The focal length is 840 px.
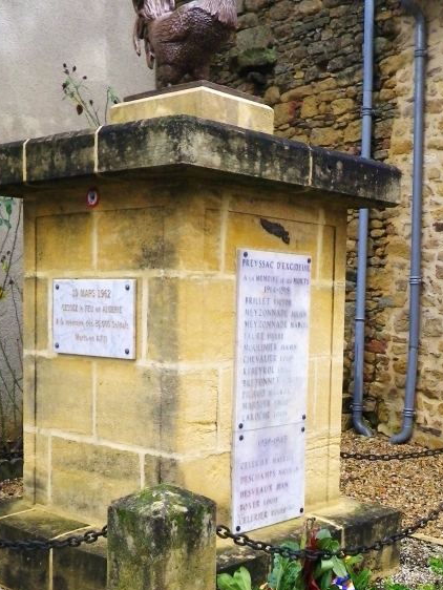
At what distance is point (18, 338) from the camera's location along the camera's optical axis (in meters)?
6.70

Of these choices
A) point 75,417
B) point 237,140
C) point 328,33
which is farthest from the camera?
point 328,33

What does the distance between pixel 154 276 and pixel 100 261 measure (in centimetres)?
34

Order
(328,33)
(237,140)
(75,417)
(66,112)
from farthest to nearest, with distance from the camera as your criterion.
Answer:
1. (328,33)
2. (66,112)
3. (75,417)
4. (237,140)

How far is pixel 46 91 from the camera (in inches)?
267

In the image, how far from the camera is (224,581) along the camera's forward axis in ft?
9.10

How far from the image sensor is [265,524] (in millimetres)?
3368

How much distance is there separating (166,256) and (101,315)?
0.43 metres

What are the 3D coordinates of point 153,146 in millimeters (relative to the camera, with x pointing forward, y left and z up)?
(2791, 219, 484)

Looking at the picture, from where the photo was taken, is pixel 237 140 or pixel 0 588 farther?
pixel 0 588

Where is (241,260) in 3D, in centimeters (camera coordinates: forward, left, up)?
(321, -8, 13)

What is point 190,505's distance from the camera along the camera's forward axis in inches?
85.6

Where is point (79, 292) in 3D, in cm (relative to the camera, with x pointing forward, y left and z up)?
(339, 56, 1)

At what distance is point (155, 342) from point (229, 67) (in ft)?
23.4

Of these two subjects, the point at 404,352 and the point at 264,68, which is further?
the point at 264,68

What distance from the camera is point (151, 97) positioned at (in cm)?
345

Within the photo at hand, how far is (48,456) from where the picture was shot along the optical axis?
361 centimetres

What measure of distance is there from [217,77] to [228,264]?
23.3ft

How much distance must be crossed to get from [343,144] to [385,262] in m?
1.33

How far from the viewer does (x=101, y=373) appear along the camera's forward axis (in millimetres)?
3324

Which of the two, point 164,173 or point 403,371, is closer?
point 164,173

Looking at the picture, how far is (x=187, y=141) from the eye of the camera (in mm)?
2732

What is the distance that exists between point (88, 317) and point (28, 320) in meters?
0.46
